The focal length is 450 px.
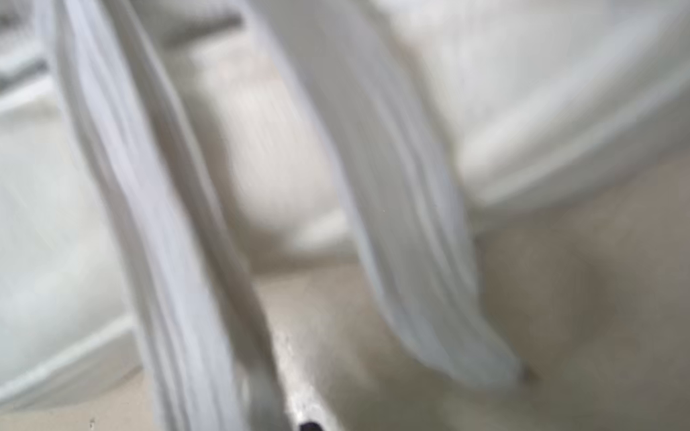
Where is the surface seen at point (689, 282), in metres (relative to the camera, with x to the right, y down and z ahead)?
(0.061, 0.011, 0.101)

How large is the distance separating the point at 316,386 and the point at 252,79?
82mm

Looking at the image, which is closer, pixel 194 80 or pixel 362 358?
pixel 194 80

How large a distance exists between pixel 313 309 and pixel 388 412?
2.9cm

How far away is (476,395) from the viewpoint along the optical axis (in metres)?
0.112

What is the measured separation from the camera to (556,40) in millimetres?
72

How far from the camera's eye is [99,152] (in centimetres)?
6.6

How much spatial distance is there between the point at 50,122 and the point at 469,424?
4.15 inches

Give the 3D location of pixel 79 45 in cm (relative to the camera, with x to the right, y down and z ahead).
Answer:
(-4.2, -2.6, 6.4)

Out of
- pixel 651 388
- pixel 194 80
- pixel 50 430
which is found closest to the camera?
pixel 194 80

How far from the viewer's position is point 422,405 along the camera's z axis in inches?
4.52

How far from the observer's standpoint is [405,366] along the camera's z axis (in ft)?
0.382

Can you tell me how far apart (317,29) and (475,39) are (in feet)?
0.076

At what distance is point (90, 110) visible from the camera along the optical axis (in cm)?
6.5

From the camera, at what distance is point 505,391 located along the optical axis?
0.110 meters

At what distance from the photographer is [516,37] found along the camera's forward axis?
72 millimetres

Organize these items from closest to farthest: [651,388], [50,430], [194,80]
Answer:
1. [194,80]
2. [651,388]
3. [50,430]

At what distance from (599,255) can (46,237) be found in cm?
10.7

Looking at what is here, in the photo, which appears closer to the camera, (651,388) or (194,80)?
(194,80)

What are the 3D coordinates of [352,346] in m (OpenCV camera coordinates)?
(0.000, 0.031, 0.121)

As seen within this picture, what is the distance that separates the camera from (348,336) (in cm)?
12.1
